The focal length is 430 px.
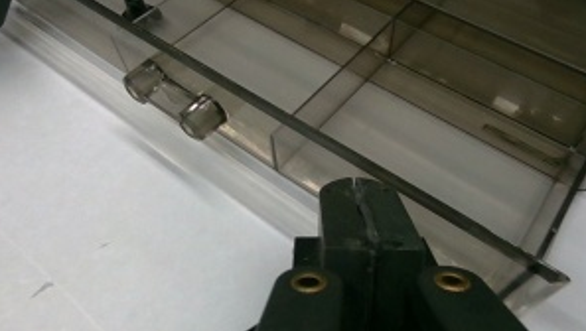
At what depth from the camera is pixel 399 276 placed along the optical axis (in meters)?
0.066

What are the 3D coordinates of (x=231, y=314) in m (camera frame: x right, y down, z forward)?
(-0.016, 0.040, 0.113)

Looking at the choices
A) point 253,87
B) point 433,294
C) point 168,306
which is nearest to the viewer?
point 433,294

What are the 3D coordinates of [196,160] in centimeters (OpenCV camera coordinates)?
(-3.2, -0.1, 14.4)

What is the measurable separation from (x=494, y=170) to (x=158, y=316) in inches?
4.36

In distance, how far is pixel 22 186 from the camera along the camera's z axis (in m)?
0.140

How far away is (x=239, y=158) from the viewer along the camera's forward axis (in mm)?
143

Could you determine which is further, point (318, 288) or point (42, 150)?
point (42, 150)

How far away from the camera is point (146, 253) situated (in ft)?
0.408

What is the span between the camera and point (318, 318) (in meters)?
0.057

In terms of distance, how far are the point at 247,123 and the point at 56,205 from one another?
0.228 feet

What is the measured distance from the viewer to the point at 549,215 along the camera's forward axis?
12.5cm

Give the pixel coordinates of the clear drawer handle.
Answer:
(174, 99)

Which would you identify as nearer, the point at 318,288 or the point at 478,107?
the point at 318,288

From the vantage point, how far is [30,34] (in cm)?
18.6

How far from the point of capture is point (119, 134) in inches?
5.96

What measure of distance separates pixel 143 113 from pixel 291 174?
6.5 cm

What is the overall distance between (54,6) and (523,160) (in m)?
0.192
